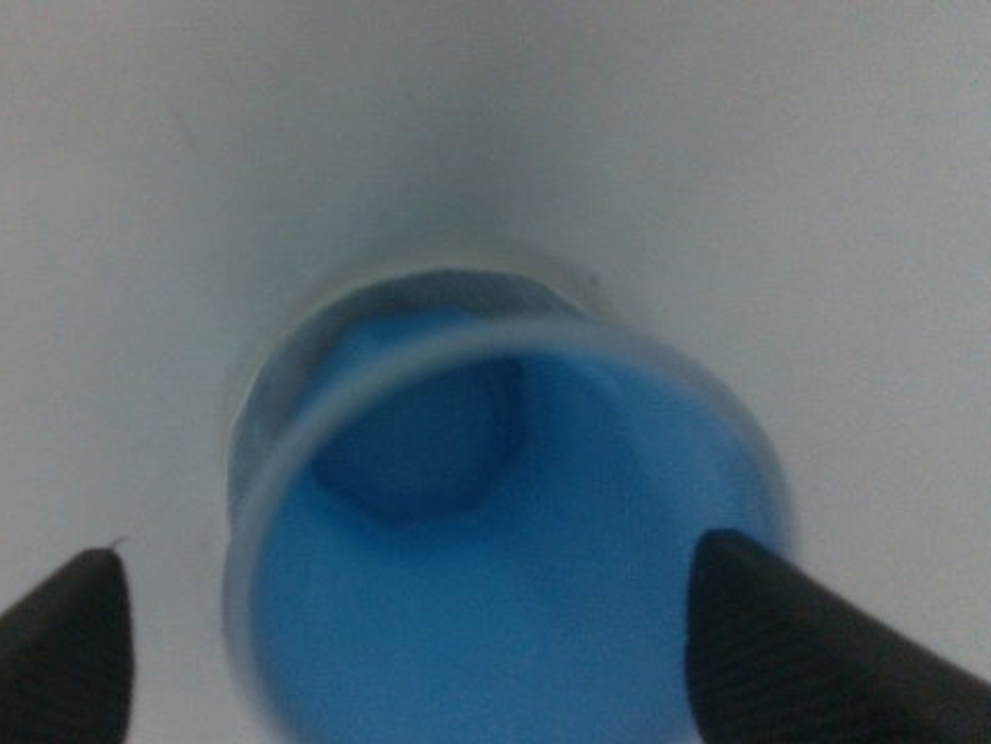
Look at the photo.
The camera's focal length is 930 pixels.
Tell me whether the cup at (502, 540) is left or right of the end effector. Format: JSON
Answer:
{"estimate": "right"}
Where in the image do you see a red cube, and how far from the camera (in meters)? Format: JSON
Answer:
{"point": null, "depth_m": null}
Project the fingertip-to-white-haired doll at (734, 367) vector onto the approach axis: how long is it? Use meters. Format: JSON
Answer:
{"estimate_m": null}
